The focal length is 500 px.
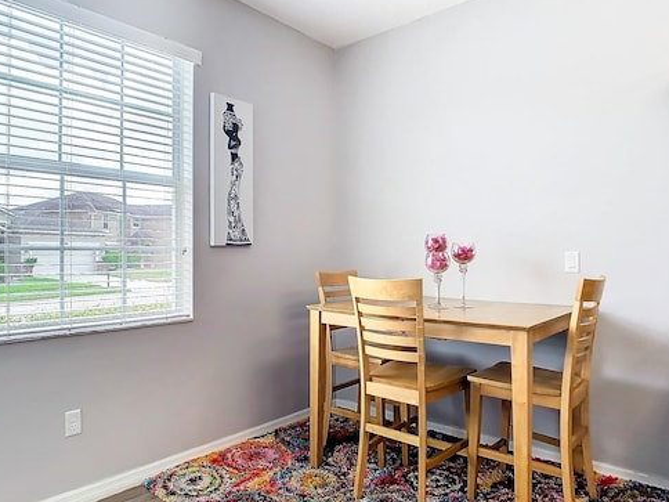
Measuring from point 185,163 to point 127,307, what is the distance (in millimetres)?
854

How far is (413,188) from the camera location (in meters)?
3.32

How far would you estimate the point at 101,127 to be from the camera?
2.47 m

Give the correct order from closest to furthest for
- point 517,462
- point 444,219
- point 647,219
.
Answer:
1. point 517,462
2. point 647,219
3. point 444,219

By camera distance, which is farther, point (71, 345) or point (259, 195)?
point (259, 195)

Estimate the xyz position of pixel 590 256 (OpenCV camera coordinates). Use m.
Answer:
(1.33, 0.03, 2.60)

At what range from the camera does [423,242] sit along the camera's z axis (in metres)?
3.29

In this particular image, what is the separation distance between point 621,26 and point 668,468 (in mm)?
2176

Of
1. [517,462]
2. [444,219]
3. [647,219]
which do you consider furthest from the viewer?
[444,219]

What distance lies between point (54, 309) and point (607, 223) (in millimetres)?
2716

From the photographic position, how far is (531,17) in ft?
9.25

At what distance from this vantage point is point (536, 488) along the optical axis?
7.82 feet

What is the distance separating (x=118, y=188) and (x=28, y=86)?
22.8 inches

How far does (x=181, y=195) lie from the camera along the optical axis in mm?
2812

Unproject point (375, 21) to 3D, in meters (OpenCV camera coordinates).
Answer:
(0.27, -1.52, 3.34)

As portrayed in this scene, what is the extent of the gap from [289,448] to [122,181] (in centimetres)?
175

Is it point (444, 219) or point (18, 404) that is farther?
point (444, 219)

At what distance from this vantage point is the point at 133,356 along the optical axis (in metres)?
2.54

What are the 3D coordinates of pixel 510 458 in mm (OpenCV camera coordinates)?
(764, 899, 2150)

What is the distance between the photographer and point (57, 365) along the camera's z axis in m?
2.25

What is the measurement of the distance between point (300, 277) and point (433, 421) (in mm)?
1302

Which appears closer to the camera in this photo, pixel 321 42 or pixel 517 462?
pixel 517 462

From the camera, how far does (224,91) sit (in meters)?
2.99
